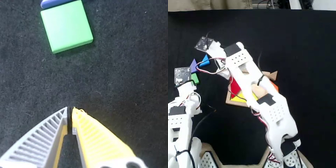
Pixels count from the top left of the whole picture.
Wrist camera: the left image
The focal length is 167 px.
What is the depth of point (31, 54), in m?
0.161
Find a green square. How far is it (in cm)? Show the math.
Location: (66, 26)
Edge pixels: (46, 32), (87, 20)
Size in the image = sqrt((87 - 46)^2 + (32 - 20)^2) = 43 px
Physical size: about 3.8 cm
Distance = focal length * physical size / size in the image = 167 * 3.8 / 43 = 14.8 cm
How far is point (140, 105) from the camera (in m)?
0.153
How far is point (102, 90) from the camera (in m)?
0.155
